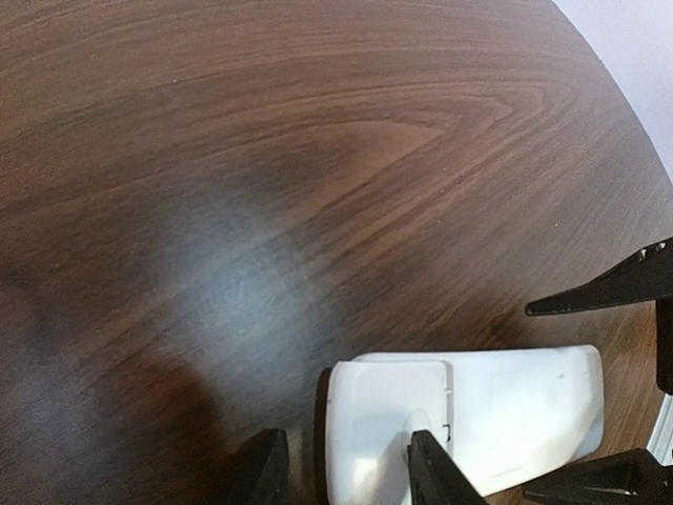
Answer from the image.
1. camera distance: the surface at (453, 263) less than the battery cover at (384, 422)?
no
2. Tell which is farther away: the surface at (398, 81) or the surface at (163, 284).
the surface at (398, 81)
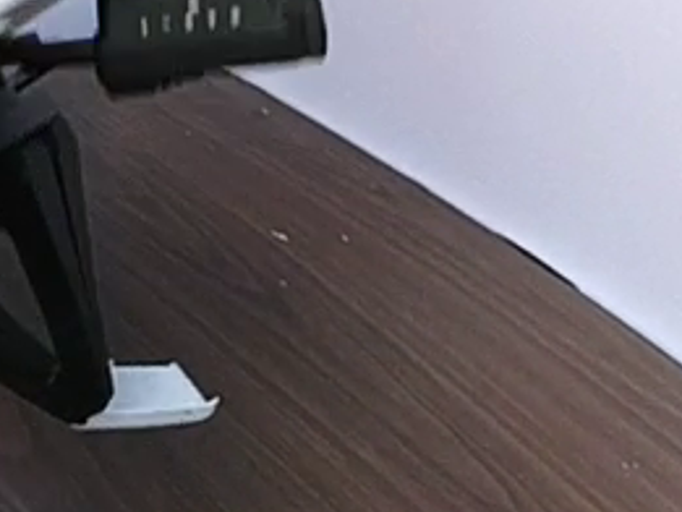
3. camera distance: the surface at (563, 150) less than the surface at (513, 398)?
no
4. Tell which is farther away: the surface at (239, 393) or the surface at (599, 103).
the surface at (599, 103)
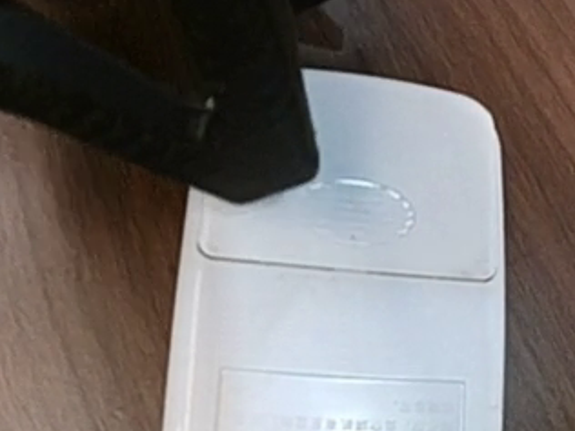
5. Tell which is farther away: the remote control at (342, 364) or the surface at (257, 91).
the remote control at (342, 364)
